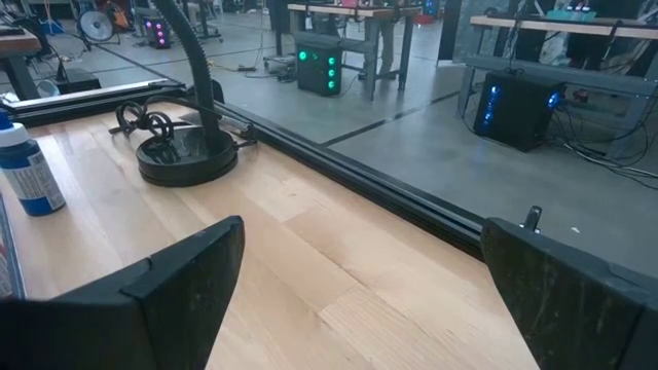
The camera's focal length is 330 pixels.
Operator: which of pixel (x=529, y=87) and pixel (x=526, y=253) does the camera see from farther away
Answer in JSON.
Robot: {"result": "pixel (x=529, y=87)"}
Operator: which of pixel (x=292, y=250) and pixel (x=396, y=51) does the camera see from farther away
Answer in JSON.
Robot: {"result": "pixel (x=396, y=51)"}
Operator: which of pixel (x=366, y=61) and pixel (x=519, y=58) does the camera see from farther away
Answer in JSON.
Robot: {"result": "pixel (x=366, y=61)"}
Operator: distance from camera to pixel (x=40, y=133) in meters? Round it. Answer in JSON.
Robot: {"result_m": 0.6}
